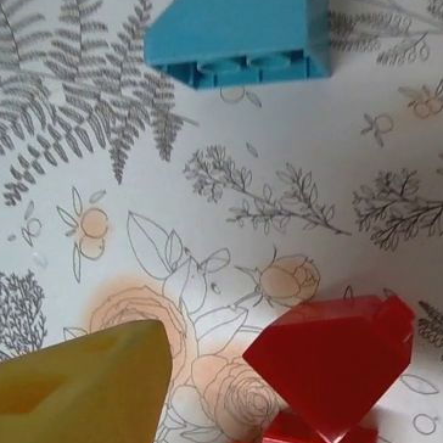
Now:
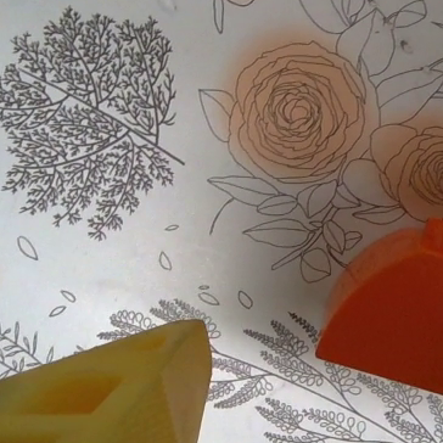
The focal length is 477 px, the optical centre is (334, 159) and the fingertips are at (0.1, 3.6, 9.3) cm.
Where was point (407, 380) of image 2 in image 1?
out of view
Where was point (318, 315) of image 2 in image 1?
out of view
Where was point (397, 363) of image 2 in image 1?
out of view
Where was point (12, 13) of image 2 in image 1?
out of view
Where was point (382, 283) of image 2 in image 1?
out of view
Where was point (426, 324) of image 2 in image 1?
out of view
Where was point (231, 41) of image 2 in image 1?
[86, 288]
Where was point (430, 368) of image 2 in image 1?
out of view
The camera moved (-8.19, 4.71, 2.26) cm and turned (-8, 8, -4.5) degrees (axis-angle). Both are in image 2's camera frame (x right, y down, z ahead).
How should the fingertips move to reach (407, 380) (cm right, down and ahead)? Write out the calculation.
In image 1: out of view, so can't triangulate
Estimated depth ≈ 10.5 cm
Right of the camera = (x - centre x) * depth / focal length = (407 - 334) * 10.5 / 477 = 1.6 cm
Down from the camera = (y - centre y) * depth / focal length = (380 - 159) * 10.5 / 477 = 4.9 cm
Offset = (right, down, depth) - fingertips = (1.6, 4.9, 10.5) - (0.1, 3.6, 9.3) = (1.5, 1.3, 1.2) cm
Is that point where the fingertips would close? maybe
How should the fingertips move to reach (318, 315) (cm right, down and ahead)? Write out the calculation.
In image 1: out of view, so can't triangulate
Estimated depth ≈ 13.1 cm
Right of the camera = (x - centre x) * depth / focal length = (318 - 334) * 13.1 / 477 = -0.4 cm
Down from the camera = (y - centre y) * depth / focal length = (315 - 159) * 13.1 / 477 = 4.3 cm
Offset = (right, down, depth) - fingertips = (-0.4, 4.3, 13.1) - (0.1, 3.6, 9.3) = (-0.5, 0.7, 3.8) cm
Is that point where the fingertips would close? no
